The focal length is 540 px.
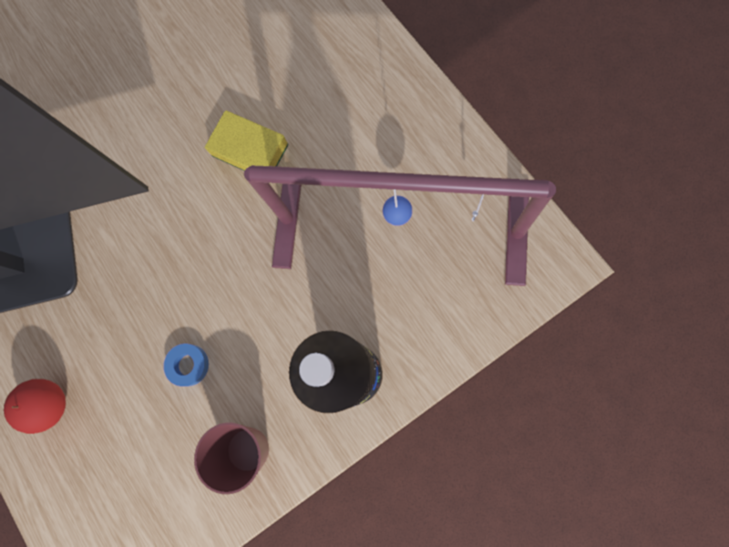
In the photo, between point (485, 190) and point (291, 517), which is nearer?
point (485, 190)

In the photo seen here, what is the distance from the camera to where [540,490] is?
138.4 centimetres

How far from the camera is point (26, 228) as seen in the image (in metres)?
0.897

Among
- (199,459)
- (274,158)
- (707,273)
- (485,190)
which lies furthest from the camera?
(707,273)

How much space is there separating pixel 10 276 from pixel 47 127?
433 mm

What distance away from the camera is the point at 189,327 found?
0.848m

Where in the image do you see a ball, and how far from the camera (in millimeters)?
(397, 211), 749 millimeters

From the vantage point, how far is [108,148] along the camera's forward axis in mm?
924

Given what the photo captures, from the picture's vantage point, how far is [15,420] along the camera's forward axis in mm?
773

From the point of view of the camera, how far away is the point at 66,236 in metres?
0.888

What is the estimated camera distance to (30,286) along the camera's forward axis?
87.6 centimetres

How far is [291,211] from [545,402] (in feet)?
3.044

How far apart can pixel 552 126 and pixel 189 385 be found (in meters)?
1.258

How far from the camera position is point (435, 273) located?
828 mm

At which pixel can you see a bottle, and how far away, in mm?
(333, 372), 521 mm

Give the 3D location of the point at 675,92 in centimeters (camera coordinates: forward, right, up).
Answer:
(155.8, 89.3, 51.9)

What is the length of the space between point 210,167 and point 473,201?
433mm

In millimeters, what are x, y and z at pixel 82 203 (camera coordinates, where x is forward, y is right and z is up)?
(750, -389, 96)

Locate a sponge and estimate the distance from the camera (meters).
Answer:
(245, 142), 0.864 meters

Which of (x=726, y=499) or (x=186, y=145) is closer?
(x=186, y=145)
